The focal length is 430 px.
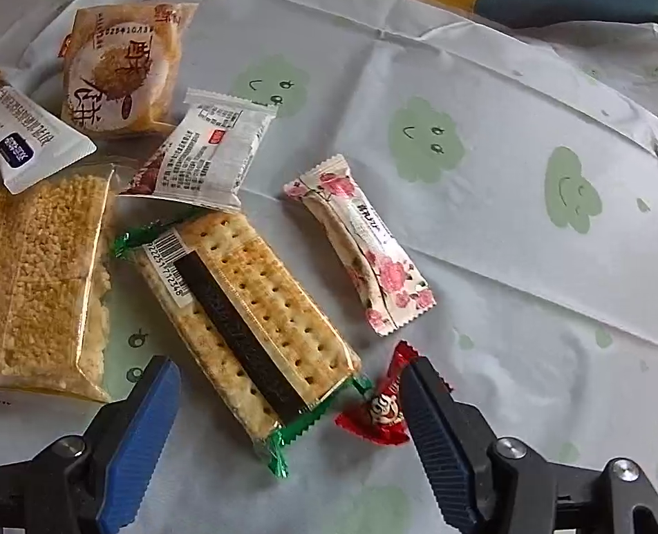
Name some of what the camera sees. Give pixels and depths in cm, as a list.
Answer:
- cracker pack (243, 320): 14.6 cm
- desk (540, 251): 20.1 cm
- red candy (377, 413): 14.1 cm

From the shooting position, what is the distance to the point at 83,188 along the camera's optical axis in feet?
0.52

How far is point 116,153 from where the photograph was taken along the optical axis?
191 mm

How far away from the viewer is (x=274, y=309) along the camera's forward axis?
0.15 m

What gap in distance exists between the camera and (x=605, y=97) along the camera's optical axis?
28.2 centimetres

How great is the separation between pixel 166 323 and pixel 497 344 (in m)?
0.14

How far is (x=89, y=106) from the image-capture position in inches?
6.83

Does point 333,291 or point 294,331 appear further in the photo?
point 333,291

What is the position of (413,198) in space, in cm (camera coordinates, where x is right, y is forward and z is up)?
(4.2, 20.4, 3.3)

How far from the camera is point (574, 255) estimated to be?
20.3 cm

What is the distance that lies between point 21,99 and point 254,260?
0.17 m

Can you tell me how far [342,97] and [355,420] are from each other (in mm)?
175

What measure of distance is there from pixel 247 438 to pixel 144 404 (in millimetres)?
61

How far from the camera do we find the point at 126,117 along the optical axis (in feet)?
0.58

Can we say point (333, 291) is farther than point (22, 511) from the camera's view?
Yes

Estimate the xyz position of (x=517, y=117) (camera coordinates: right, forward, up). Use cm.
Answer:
(12.6, 24.7, 9.6)

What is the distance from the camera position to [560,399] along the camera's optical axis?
16.5 centimetres
